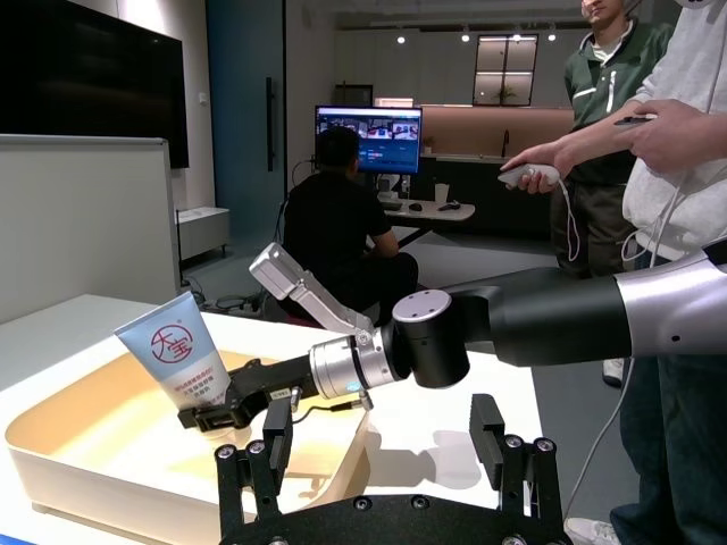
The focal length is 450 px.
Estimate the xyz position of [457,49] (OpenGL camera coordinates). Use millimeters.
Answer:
(996, 2345, -4801)

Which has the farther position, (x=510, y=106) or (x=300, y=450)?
(x=510, y=106)

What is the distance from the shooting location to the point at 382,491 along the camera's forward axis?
0.49 metres

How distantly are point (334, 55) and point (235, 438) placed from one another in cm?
504.5

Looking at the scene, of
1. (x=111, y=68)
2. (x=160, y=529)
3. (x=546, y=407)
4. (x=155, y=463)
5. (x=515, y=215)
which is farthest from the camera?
(x=515, y=215)

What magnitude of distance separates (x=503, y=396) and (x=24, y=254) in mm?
969

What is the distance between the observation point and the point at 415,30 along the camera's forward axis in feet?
15.90

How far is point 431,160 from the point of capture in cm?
456.4

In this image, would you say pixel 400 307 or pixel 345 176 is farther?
pixel 345 176

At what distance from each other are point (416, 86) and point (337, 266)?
385.1 cm

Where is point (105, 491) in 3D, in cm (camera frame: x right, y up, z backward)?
(-23.6, -20.4, -40.1)

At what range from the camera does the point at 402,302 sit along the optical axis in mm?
451

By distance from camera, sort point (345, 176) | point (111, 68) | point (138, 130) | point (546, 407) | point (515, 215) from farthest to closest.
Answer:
point (515, 215), point (138, 130), point (111, 68), point (546, 407), point (345, 176)

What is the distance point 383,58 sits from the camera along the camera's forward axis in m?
4.97

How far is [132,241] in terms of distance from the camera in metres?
1.19

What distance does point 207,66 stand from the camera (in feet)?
11.91

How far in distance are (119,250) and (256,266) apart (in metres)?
0.92

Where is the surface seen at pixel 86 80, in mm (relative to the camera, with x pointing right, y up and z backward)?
(-1617, 1085, -2574)

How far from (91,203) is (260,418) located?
0.76 m

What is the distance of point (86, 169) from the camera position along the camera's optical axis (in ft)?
3.37

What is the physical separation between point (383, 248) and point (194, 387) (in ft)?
4.58

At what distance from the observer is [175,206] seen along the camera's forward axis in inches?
138.43
